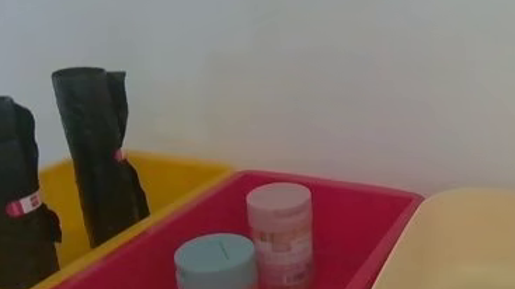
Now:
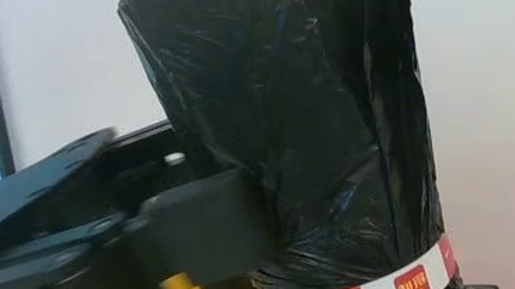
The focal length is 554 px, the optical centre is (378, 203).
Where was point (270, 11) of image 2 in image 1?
moved
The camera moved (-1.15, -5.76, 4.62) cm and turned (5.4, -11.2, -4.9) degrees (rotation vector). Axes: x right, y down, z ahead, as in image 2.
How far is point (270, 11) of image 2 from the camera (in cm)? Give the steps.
Same point in image 1: it moved, so can't triangulate
Depth by eye ≈ 9.0 cm
